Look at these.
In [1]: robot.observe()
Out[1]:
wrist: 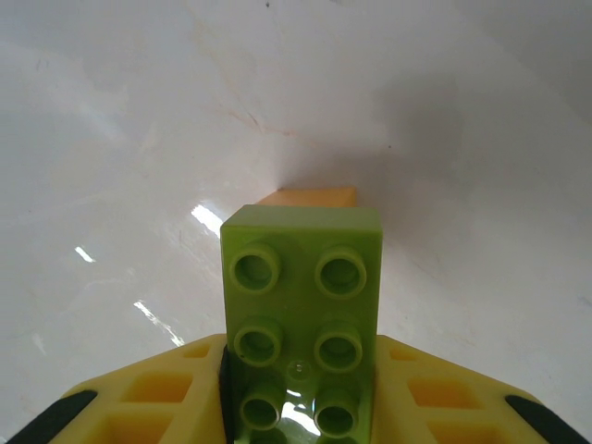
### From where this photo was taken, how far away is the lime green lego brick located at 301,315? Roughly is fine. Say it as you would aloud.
Seventy-five millimetres

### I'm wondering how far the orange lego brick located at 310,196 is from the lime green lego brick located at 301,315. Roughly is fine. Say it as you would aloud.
Sixty-three millimetres

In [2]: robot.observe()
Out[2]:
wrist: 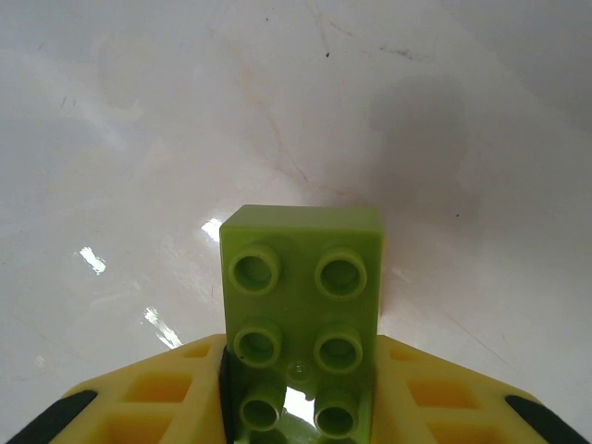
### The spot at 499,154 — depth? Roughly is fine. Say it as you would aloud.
One hundred eight millimetres

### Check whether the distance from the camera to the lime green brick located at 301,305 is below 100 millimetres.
Yes

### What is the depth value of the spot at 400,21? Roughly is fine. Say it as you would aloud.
One hundred seven millimetres

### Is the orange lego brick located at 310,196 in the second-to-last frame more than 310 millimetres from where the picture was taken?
No

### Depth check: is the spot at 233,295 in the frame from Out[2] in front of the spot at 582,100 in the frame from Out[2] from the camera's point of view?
Yes

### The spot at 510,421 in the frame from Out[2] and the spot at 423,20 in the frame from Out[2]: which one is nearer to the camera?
The spot at 510,421 in the frame from Out[2]

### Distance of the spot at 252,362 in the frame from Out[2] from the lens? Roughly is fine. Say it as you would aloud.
Seventy-five millimetres

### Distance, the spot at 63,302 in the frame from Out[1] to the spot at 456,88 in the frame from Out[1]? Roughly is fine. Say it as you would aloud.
Two hundred nineteen millimetres

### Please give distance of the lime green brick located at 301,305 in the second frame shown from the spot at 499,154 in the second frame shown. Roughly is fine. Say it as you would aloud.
Seventy-nine millimetres

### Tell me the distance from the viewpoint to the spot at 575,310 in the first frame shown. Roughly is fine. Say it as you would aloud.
One hundred twenty-seven millimetres

